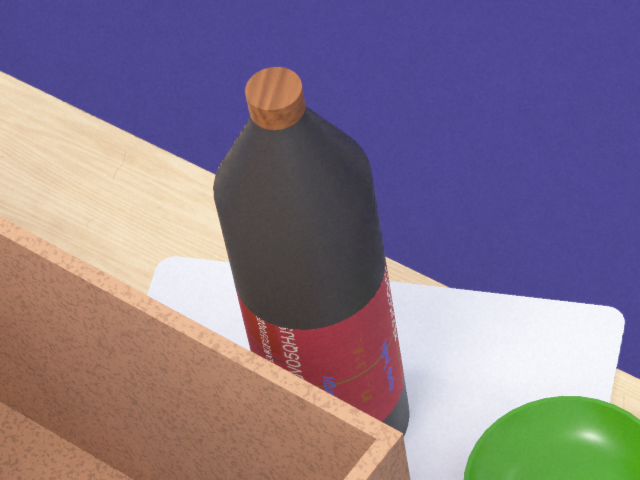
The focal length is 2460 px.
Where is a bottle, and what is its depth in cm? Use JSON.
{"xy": [310, 250], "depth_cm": 132.7}
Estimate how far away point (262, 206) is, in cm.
131.6
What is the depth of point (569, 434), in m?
1.495
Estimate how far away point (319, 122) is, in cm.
131.5
